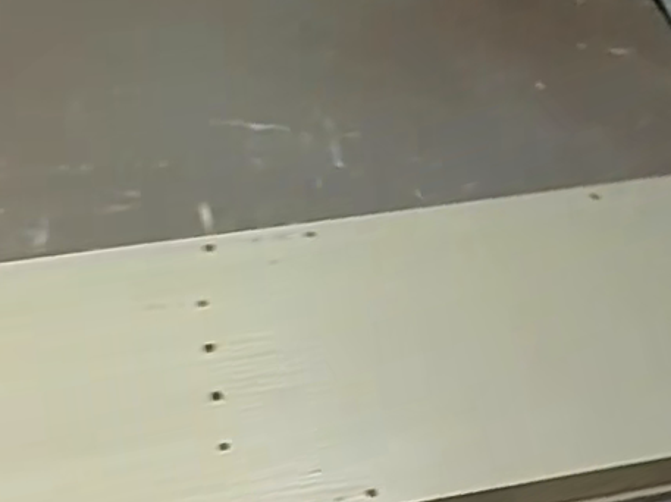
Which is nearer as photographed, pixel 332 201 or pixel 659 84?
pixel 332 201

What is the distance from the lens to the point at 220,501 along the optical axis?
46.2 cm

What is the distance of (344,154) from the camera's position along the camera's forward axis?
696 millimetres

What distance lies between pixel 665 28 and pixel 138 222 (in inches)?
19.33

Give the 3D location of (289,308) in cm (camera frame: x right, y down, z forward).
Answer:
(-2.8, 3.6, 53.8)

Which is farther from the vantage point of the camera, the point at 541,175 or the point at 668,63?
the point at 668,63

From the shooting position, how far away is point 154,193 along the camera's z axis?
665mm

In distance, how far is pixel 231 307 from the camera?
531 millimetres

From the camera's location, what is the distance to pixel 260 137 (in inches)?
27.74

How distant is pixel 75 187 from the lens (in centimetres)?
65.9

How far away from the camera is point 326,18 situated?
0.778 m

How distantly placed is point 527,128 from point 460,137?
0.054 metres

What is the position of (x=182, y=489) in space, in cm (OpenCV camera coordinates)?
(-8.4, 13.0, 47.4)

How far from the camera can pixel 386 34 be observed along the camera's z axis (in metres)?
0.776

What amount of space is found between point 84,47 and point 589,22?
426 millimetres

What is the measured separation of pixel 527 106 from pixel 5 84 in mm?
401

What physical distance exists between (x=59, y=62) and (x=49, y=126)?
0.181 ft

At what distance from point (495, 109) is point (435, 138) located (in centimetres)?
5.9

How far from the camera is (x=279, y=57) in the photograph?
74.8 centimetres

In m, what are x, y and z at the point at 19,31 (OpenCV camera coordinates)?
(-0.237, -0.162, 0.697)
